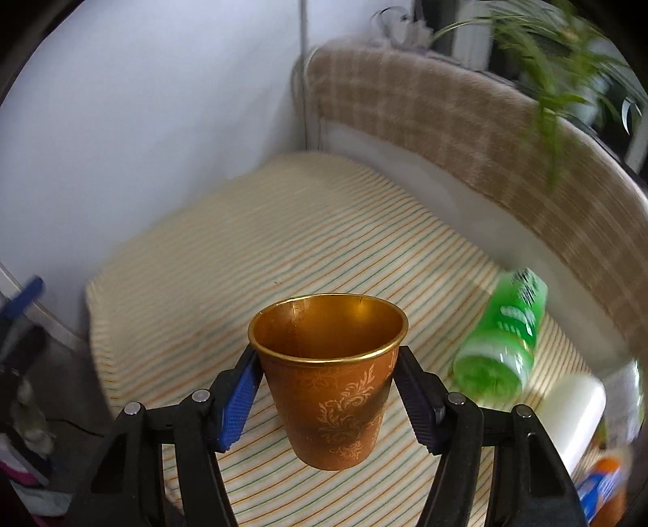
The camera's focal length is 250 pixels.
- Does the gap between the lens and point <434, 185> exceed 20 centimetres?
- Yep.
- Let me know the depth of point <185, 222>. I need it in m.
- 0.29 metres.
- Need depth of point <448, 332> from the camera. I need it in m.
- 0.21 metres.
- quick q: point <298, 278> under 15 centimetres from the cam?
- Nope.
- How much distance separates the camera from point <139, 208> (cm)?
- 31 centimetres.
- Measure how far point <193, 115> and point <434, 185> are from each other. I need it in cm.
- 37 centimetres.
